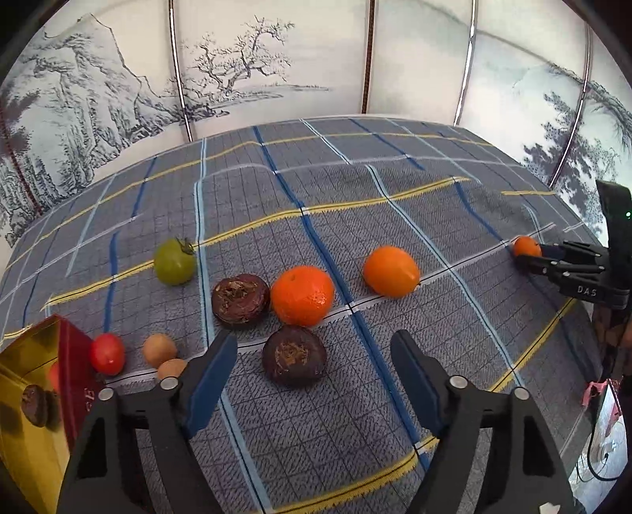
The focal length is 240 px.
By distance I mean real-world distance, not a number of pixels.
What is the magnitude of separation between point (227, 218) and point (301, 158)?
0.156 meters

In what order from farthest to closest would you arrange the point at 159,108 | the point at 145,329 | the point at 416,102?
the point at 416,102 > the point at 159,108 > the point at 145,329

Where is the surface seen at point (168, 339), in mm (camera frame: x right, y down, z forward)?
(-98, 47, 137)

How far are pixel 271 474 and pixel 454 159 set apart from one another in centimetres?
50.4

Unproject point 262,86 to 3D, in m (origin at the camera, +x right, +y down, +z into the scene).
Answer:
(-0.127, -0.449, 0.467)

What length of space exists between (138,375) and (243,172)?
265 millimetres

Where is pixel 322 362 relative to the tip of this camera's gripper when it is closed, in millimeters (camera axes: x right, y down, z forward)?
(5, 18, 1)

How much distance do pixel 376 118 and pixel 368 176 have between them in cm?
34.4

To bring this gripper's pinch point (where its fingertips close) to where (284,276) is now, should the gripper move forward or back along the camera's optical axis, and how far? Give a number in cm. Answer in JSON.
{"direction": "forward", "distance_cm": 2.4}

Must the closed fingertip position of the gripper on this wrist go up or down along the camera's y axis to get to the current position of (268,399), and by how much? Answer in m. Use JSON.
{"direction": "down", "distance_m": 0.045}

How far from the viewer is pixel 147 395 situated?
5.9cm

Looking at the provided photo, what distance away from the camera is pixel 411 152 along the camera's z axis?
360 millimetres

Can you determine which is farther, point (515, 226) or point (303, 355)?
point (515, 226)

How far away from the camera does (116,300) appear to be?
0.551ft

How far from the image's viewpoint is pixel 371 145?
0.367 meters

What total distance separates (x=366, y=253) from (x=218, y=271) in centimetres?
12.7

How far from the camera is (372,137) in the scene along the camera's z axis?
0.394 metres

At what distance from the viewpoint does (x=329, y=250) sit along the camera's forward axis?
208 millimetres

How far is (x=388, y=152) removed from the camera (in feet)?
1.150

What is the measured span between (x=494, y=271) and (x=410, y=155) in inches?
9.54

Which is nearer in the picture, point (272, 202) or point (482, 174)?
point (272, 202)

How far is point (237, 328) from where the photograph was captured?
153 mm

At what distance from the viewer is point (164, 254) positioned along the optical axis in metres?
0.163

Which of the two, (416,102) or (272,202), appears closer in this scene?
(272,202)

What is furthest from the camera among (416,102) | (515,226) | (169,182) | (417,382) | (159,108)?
(416,102)

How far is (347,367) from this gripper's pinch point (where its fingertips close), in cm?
3.7

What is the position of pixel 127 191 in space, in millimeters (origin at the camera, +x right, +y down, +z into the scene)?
(-300, -124, 291)
